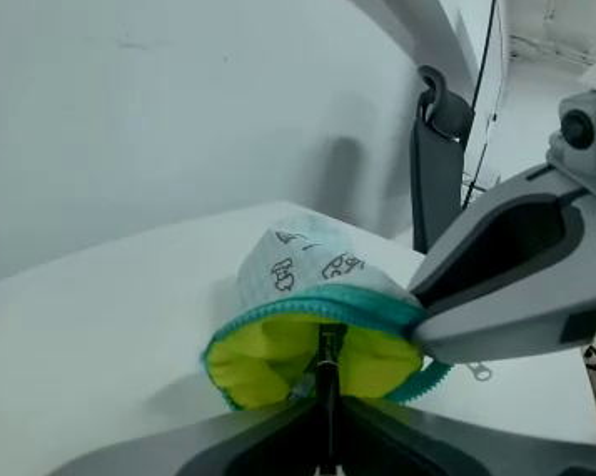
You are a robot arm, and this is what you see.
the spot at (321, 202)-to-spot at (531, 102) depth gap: 187.4 cm.
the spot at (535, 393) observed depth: 14.0 cm.
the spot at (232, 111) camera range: 50.7 cm.
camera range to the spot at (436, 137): 63.1 cm.
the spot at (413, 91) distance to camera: 106.7 cm.
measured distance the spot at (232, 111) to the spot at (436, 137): 53.3 cm.
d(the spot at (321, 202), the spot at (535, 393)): 76.1 cm.
